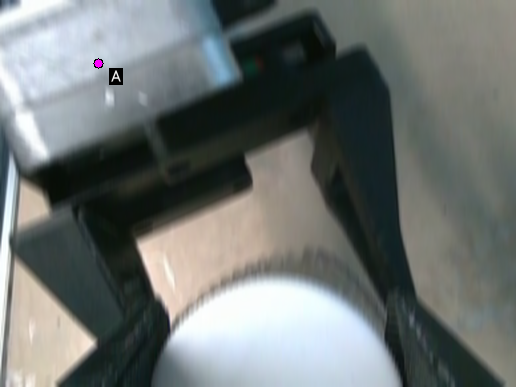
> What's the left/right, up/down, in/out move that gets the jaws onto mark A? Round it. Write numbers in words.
left by one inch, up by two inches and forward by zero inches
